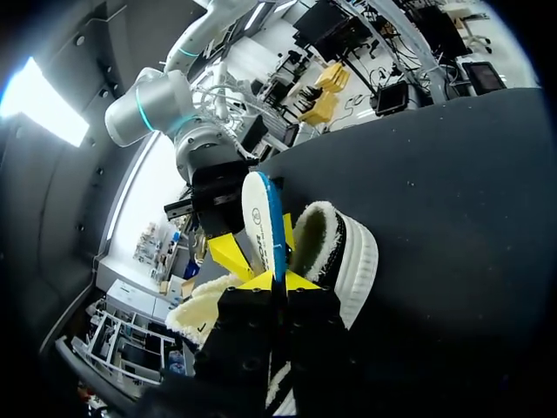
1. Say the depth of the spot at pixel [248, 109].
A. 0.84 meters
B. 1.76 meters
B.
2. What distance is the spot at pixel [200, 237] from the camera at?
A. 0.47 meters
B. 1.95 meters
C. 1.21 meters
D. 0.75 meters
C.
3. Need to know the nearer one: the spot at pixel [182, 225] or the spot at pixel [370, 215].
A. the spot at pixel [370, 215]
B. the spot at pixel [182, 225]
A.
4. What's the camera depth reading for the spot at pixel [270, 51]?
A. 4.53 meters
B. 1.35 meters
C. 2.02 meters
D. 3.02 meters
A.
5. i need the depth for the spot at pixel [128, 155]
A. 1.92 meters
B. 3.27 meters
B.
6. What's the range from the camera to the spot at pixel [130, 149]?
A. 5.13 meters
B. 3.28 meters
B.
